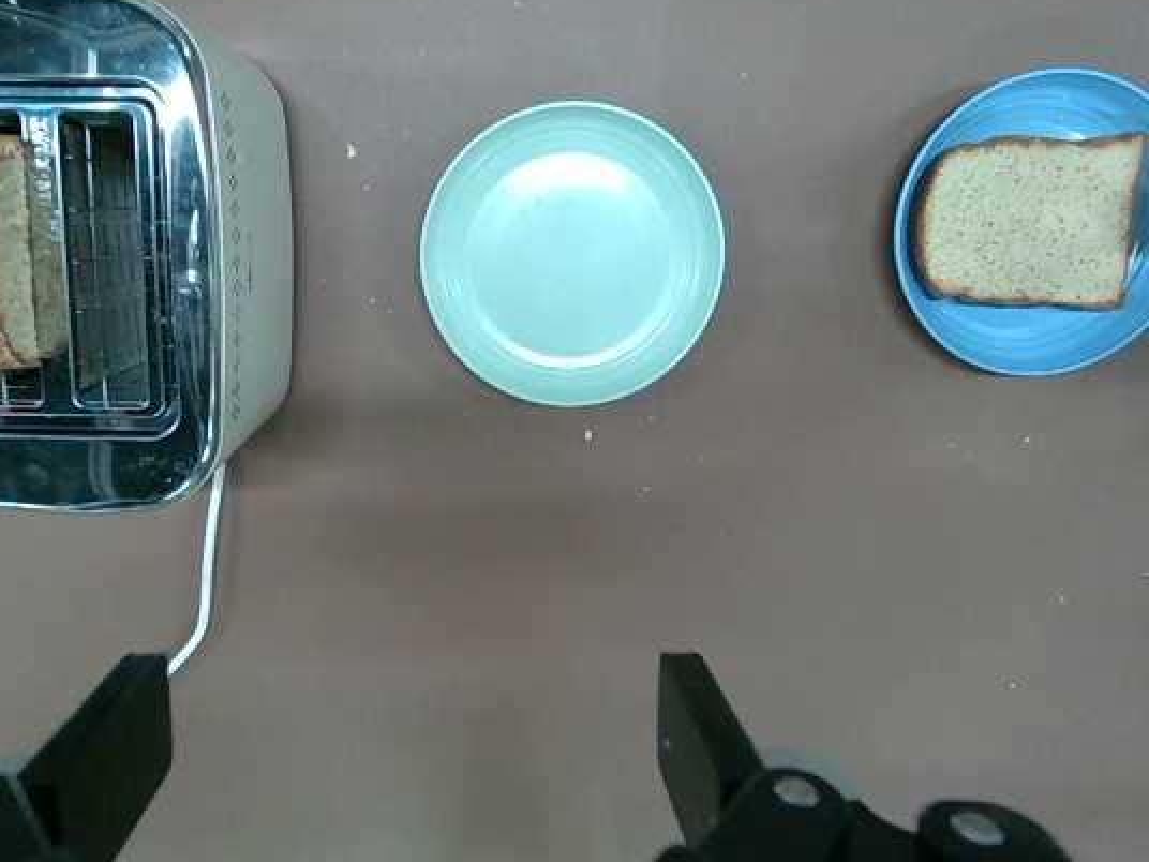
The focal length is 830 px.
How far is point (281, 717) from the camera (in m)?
0.631
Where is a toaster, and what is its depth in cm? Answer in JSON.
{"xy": [151, 127], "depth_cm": 37.7}
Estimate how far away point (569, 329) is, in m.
0.567
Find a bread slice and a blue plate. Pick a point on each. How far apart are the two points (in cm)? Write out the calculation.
Bread slice: pixel (1023, 217), depth: about 53.9 cm
Blue plate: pixel (1051, 101), depth: about 53.7 cm
Gap across the image: about 7.7 cm
Depth gap = 53.9 - 53.7 = 0.2 cm
Distance = sqrt(gap across the image^2 + depth gap^2) = sqrt(7.7^2 + 0.2^2) = 7.7 cm
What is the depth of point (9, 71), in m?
0.371
